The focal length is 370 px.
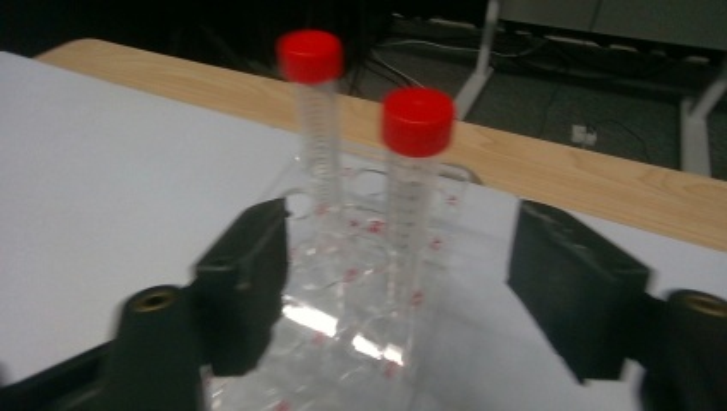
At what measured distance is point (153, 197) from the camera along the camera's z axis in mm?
264

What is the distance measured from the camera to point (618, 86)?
1.492 m

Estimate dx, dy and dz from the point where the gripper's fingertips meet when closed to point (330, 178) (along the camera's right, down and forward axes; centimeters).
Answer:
(-2.4, -1.8, 5.7)

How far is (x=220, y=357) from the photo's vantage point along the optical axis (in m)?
0.071

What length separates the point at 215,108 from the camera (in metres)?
0.377

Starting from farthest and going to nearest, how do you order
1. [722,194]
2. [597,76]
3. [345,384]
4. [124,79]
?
[597,76] > [124,79] > [722,194] > [345,384]

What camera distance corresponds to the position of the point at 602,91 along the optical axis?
4.826ft

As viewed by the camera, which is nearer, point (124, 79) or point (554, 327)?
point (554, 327)

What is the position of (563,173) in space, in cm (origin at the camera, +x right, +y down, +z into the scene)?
(15.8, -2.5, 29.2)

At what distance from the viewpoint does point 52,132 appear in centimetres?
32.4

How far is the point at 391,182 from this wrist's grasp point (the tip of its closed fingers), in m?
0.014

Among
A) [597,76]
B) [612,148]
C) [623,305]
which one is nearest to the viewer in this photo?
[623,305]

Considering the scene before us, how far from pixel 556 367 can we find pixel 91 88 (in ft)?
1.521

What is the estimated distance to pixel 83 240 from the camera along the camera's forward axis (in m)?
0.239

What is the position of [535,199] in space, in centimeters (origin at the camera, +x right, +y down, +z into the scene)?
(12.7, -0.4, 27.4)

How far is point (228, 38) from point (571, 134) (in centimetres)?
130.6

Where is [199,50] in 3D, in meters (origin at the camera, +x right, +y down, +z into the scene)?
(-0.620, -0.588, 1.410)

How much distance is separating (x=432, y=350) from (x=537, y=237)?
11.8 cm

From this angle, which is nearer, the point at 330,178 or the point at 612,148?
the point at 330,178

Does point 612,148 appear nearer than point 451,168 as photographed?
No

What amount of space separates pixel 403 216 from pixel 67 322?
0.197 m

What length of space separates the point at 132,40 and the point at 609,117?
168.6cm

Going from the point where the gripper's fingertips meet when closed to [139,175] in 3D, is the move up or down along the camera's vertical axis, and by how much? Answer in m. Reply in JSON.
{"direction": "up", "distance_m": 0.029}

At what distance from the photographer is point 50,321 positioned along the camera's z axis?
201 millimetres

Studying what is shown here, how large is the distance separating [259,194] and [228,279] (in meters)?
0.204

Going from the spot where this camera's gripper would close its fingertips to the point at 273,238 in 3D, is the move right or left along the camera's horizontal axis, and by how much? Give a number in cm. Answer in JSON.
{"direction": "left", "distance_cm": 2.8}

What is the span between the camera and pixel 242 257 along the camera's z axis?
6.8 centimetres
